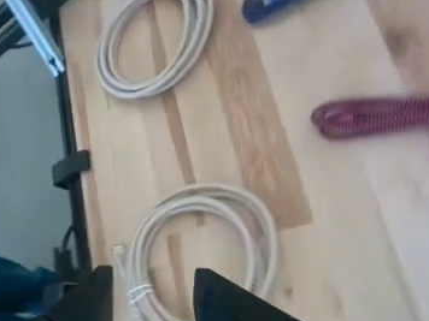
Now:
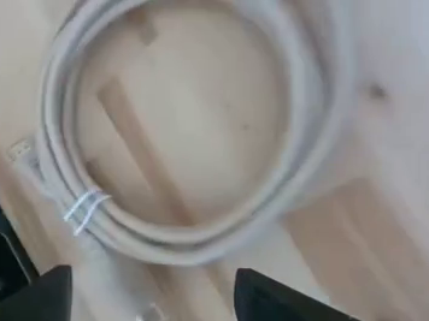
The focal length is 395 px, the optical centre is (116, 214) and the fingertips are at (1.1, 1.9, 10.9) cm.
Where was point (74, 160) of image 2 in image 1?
[143, 267]
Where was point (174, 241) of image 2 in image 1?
out of view
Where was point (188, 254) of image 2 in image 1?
out of view
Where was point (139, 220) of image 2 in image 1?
[163, 308]
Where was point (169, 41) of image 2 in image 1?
[209, 229]
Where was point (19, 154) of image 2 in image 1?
[116, 251]
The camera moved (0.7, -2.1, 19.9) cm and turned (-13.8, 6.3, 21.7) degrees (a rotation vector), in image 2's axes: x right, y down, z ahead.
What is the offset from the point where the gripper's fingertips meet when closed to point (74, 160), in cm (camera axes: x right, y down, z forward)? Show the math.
Same point in image 1: (143, 267)
Lens distortion: small
With the camera's turn undone = (143, 267) rotated by (13.8, -6.3, -21.7) degrees = (100, 168)
Shift in x = 100 - 74 = 26 px
Pixels from centre = 100 - 116 = -16 px
Depth = (focal length * move right - pixels from centre * move ahead) / shift = (395 * 0.7 - (-16) * 19.9) / 26 = (276.5 - (-318.4)) / 26 = 594.9 / 26 = 22.9 cm
Right of the camera = (x - centre x) * depth / focal length = (74 - 116) * 22.9 / 395 = -2.4 cm
Down from the camera = (y - centre y) * depth / focal length = (160 - 214) * 22.9 / 395 = -3.1 cm
Offset = (right, down, depth) - fingertips = (-2.4, -3.1, 22.9) - (1.1, 1.9, 10.9) = (-3.5, -5.0, 12.0) cm
Would closing now pinch that exact spot? no
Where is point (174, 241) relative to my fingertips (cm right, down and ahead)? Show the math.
Same point in image 1: out of view, so can't triangulate
Depth: about 19.6 cm
Right of the camera = (x - centre x) * depth / focal length = (174 - 116) * 19.6 / 395 = 2.9 cm
Down from the camera = (y - centre y) * depth / focal length = (241 - 214) * 19.6 / 395 = 1.3 cm
Offset = (right, down, depth) - fingertips = (2.9, 1.3, 19.6) - (1.1, 1.9, 10.9) = (1.8, -0.6, 8.7) cm
Would closing now pinch that exact spot? no
